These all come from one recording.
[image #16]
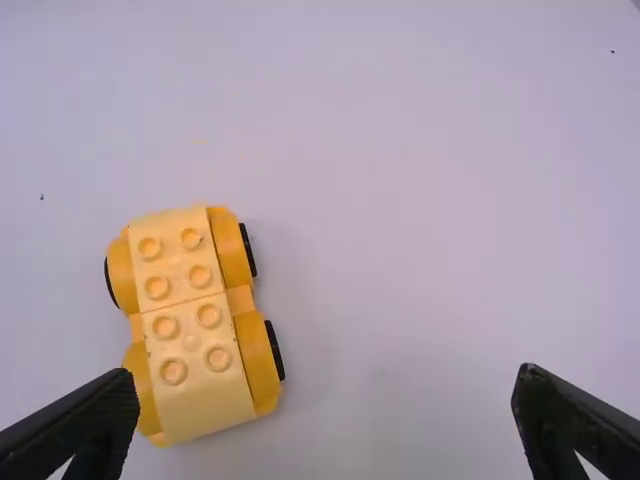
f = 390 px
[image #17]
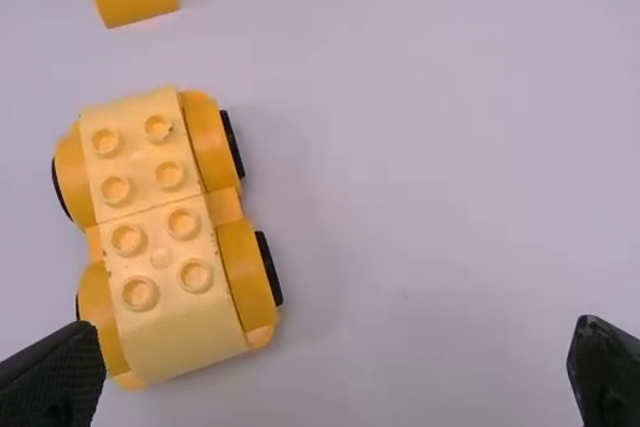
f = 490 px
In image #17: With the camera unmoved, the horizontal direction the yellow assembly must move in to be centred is right.
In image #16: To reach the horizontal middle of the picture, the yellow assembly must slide right.
